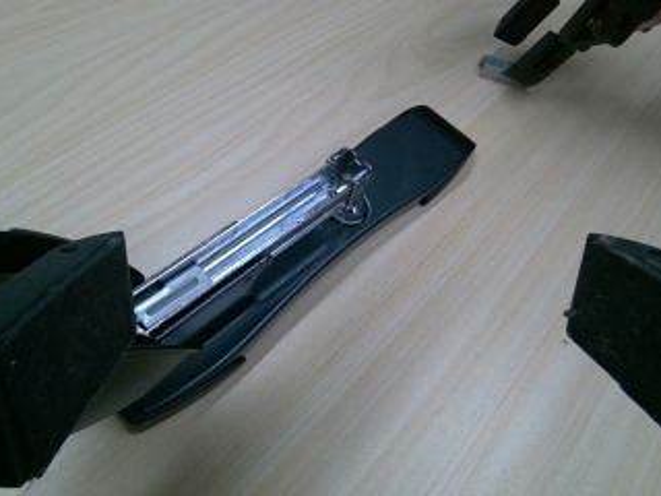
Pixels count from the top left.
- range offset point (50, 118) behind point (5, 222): 3 cm.
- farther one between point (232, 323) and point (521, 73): Point (521, 73).
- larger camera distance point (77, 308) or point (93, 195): Point (93, 195).
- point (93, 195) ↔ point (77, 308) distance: 17 cm.
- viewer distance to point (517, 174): 28 cm.
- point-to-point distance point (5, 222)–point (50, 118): 7 cm.
